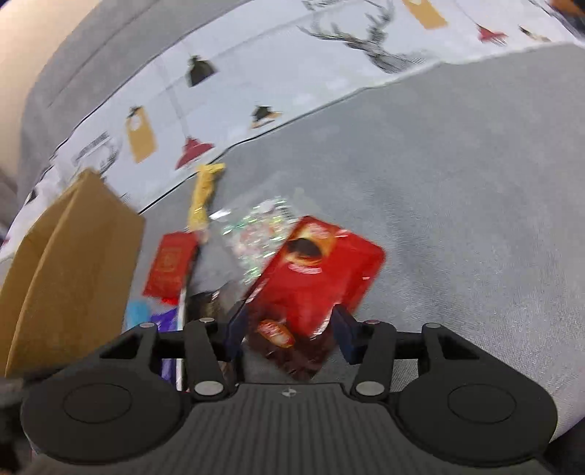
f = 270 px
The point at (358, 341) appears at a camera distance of 93 mm.
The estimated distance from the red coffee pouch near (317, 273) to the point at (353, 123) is 206 mm.
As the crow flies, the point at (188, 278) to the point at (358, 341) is 205 mm.
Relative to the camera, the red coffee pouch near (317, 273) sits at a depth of 191 mm.
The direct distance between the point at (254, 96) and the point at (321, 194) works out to 273 mm.
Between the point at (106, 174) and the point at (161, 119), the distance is 173 mm.
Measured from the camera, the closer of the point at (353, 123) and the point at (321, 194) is the point at (321, 194).
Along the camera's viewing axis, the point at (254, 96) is 409 mm out.
